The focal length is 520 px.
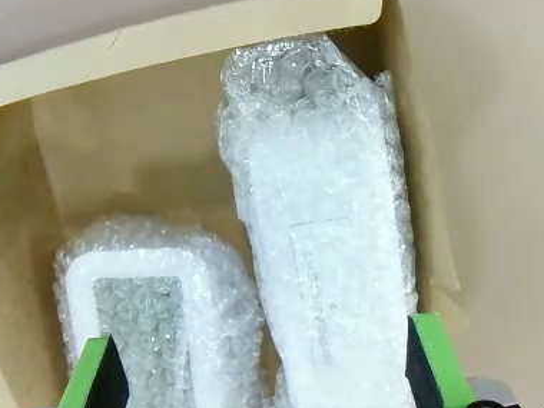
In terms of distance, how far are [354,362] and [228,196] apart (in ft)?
0.351

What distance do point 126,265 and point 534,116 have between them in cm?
20.2

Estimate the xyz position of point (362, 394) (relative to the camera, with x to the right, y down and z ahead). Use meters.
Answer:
(0.036, 0.075, 0.193)

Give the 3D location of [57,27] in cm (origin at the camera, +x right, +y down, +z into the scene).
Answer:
(-11.0, -9.1, 24.2)

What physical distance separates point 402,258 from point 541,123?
4.55 inches

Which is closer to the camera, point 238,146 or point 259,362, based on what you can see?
point 238,146

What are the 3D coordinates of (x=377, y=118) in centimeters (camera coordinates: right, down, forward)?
(3.4, -2.8, 16.6)

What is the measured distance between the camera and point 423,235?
18.1 centimetres

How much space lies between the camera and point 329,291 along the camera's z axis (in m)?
0.183

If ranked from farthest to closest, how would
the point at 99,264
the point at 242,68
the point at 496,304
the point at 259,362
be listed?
the point at 496,304
the point at 259,362
the point at 99,264
the point at 242,68

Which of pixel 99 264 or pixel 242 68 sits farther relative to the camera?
pixel 99 264

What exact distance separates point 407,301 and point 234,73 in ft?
0.331

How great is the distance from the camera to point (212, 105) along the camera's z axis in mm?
245

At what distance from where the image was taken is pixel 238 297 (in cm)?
22.5

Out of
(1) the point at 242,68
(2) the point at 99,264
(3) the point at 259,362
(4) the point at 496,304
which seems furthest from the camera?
(4) the point at 496,304

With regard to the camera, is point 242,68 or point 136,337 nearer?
point 242,68

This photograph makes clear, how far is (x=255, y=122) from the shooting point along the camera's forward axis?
170 millimetres

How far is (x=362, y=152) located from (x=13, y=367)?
0.616 ft

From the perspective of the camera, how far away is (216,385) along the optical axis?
223 mm

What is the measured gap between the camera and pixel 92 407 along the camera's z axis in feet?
0.391

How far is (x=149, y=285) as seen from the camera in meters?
0.216

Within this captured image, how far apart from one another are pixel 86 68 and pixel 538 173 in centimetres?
21.1

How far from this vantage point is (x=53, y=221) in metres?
0.266
